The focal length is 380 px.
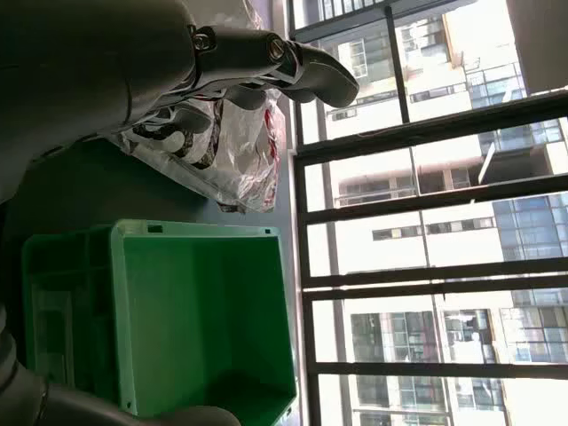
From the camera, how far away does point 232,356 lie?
68.0 centimetres

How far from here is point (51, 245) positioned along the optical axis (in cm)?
33.6

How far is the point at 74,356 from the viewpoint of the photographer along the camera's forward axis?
32.4 centimetres

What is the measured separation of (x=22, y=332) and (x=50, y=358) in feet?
0.123

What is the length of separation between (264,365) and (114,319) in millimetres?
411

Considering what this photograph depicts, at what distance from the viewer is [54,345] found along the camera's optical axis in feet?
1.102

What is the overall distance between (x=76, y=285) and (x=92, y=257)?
0.117ft

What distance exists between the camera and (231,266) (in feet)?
2.234

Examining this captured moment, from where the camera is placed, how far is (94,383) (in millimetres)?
305

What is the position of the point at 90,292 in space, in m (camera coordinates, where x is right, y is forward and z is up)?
(-0.163, 0.308, -0.067)

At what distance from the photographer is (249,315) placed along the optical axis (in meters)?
0.667

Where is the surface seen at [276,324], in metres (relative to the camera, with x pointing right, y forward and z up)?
(-0.014, 0.651, -0.190)

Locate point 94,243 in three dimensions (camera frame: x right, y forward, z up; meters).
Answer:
(-0.162, 0.314, -0.026)

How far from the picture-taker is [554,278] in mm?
2828

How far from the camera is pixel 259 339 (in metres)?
0.660
